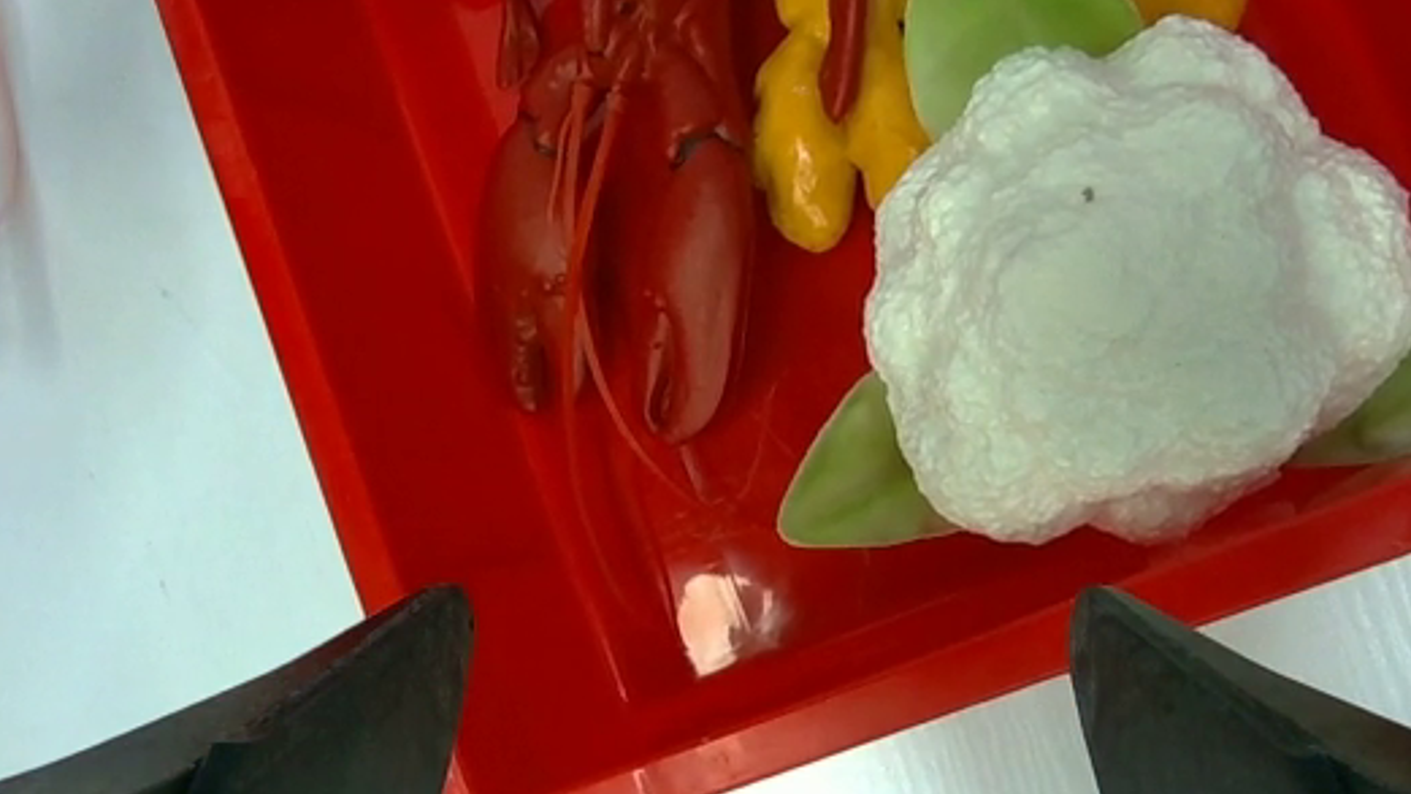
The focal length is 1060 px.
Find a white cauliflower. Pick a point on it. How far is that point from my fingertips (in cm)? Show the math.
Where the fingertips would meet: at (764, 613), depth ≈ 14.9 cm
White cauliflower: at (1133, 315), depth ≈ 19.8 cm
Ahead = object depth − fingertip depth = 19.8 − 14.9 = 4.9 cm
Right of the fingertips ≈ 6.8 cm
Down from the fingertips ≈ -4.9 cm
Distance = √(ahead² + right² + down²) = √(4.9² + 6.8² + (-4.9)²) = 9.7 cm
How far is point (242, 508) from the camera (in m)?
0.37
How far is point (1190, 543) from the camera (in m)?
0.22
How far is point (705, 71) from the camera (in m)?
0.28
